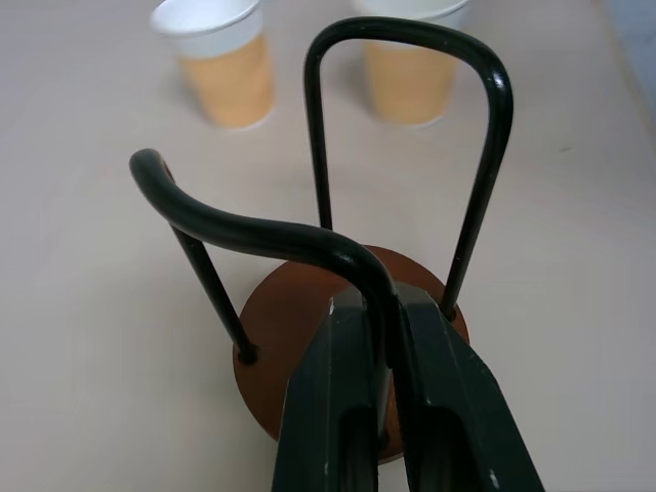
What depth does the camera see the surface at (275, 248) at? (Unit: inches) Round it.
3in.
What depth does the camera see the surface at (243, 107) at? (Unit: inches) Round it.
12in.
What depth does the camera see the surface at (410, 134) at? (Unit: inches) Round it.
11in.
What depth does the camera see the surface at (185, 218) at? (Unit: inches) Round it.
3in.
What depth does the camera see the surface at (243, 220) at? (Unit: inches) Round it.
3in.
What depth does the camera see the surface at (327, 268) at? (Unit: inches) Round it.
3in.
